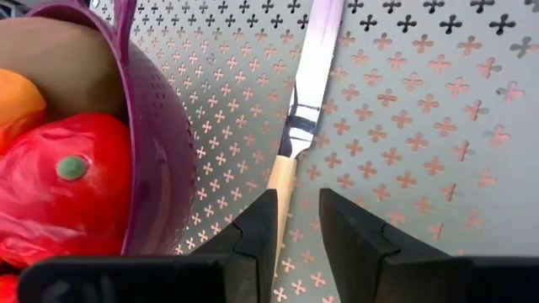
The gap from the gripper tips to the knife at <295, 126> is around thirty-nine millimetres.
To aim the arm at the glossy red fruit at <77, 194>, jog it sixty-seven millimetres left and sixteen millimetres up.
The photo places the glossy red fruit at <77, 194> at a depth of eighty millimetres.
